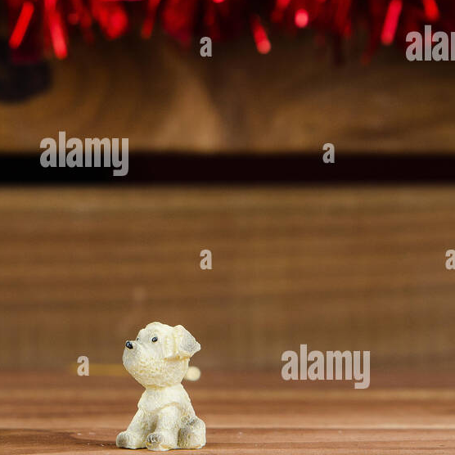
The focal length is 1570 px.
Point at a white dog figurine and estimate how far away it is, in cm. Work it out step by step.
Position in the image: (162, 390)
Opposite edges: (159, 322), (164, 450)
Size in pixels = √((164 - 159)² + (450 - 322)²) = 128 px
Real size ≈ 3.1 cm
Depth = focal length · real size / size in pixels = 1570 · 3.1 / 128 = 38.0 cm
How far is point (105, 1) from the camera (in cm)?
50.5
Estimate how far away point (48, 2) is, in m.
0.495
